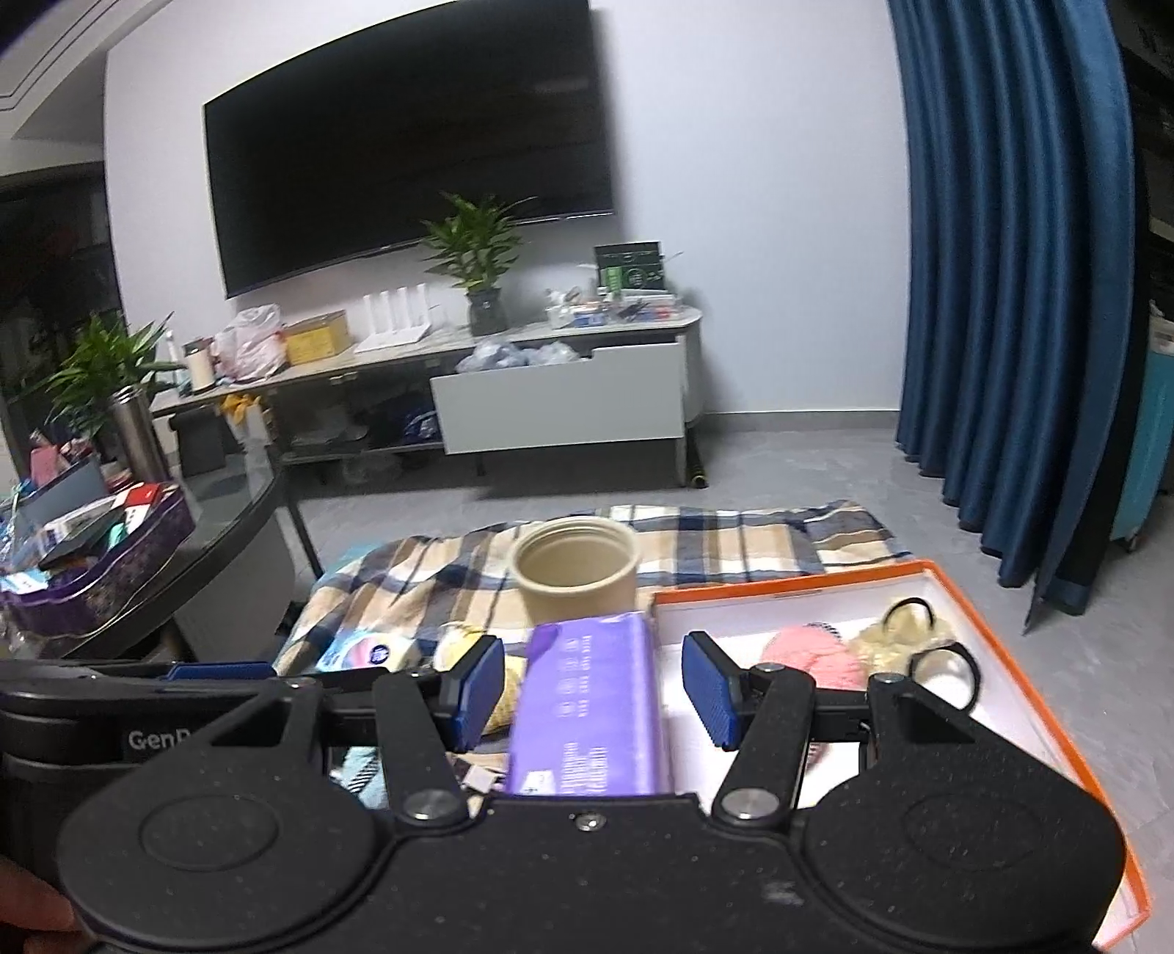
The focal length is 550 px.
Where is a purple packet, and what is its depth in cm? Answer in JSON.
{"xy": [585, 733], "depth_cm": 23.0}
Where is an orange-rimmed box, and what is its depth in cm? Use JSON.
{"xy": [739, 614], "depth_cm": 40.1}
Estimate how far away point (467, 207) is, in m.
1.27
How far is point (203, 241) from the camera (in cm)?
152.9
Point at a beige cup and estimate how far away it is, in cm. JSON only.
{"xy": [572, 568], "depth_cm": 39.9}
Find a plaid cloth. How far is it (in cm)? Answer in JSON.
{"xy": [417, 584], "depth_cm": 52.8}
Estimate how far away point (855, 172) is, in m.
1.29
